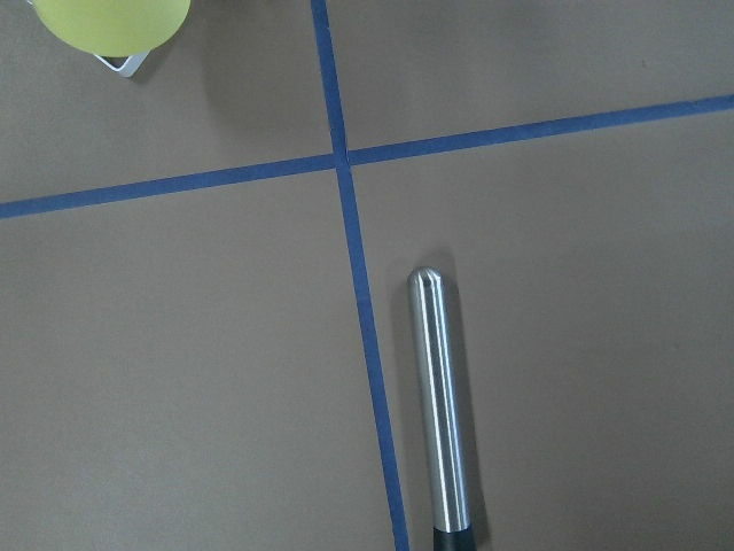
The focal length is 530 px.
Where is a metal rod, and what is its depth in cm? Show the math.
Location: (424, 281)
Opposite edges: (422, 401), (456, 398)
Size in the image = √((456 - 422)² + (401 - 398)²) = 34 px
Real size ≈ 2.2 cm
Distance from the camera = focal length × real size / size in the image = 530 × 2.2 / 34 = 34.3 cm
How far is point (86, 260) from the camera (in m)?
0.351
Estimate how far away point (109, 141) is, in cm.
34.5
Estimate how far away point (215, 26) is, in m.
0.340
